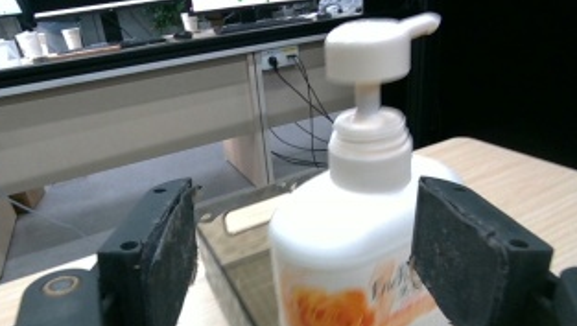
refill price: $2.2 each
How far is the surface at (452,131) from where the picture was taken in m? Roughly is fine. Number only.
1.5
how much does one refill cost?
$2.2
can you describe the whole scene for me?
a white pump bottle with an orange design on its label stands on a light wood-look table, between two dark gripper fingers. a greyish container with a pale strip on top sits just behind it. in the background there's a long desk with cups and other items on it, and some black cables hanging down.
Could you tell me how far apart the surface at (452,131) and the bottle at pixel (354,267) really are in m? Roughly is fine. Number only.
1.5
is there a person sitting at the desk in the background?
no, nobody's there
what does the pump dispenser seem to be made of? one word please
plastic
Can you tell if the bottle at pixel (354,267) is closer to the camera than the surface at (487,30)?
Yes
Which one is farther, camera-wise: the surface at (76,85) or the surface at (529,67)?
surface at (76,85)
